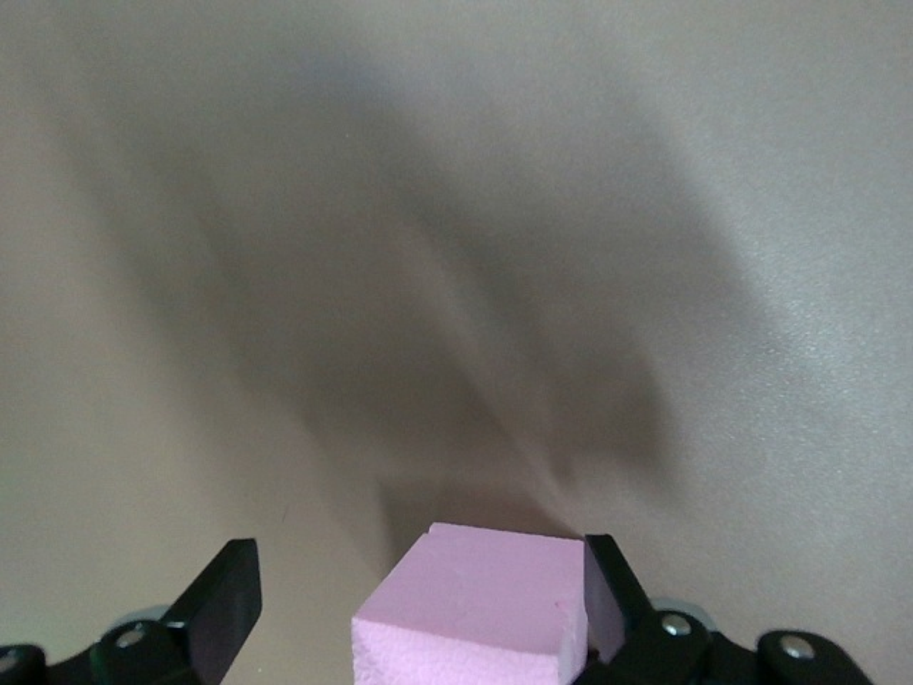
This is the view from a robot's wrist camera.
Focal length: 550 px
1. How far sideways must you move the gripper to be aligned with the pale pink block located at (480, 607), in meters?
0.016 meters right.
